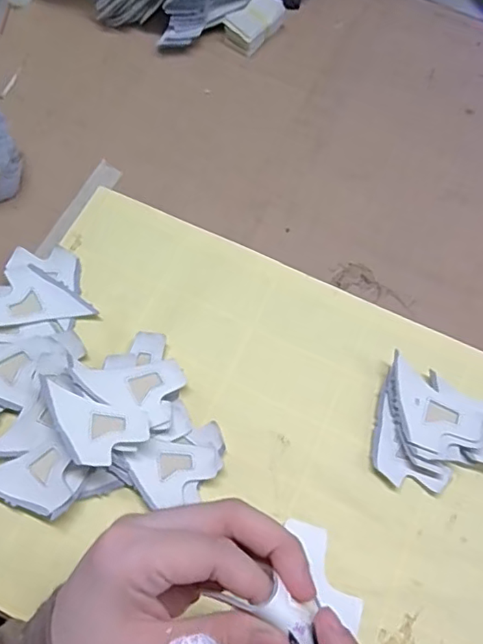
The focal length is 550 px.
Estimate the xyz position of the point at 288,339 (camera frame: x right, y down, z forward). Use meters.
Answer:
(0.037, 0.014, 0.439)

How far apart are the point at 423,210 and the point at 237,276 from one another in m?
0.174

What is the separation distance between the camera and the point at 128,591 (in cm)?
21.3

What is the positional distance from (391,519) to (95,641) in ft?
0.781

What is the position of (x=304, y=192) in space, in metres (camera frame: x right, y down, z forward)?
(0.055, -0.114, 0.487)

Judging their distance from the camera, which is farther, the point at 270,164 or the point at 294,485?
the point at 270,164

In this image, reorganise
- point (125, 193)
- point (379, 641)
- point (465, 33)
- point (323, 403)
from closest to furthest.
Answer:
point (379, 641) < point (323, 403) < point (125, 193) < point (465, 33)

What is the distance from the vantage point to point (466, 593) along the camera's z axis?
1.222 ft

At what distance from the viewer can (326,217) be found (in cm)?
47.8

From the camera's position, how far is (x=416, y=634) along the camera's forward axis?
36.3cm

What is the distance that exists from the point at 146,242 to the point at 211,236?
0.054m

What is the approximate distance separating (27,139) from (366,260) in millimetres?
315

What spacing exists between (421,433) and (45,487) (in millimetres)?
267

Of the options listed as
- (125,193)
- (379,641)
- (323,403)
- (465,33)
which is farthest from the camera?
(465,33)

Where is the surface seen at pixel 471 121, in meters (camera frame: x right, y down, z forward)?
(0.218, -0.190, 0.528)

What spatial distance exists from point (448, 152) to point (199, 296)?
26.8 centimetres

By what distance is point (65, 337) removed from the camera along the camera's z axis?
42.4 centimetres

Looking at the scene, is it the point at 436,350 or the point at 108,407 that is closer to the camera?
the point at 108,407

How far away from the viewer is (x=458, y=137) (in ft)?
1.701

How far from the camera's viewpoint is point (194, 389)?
16.44 inches

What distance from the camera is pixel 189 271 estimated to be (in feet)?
1.498

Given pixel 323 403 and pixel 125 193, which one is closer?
pixel 323 403

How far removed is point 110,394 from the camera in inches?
15.26
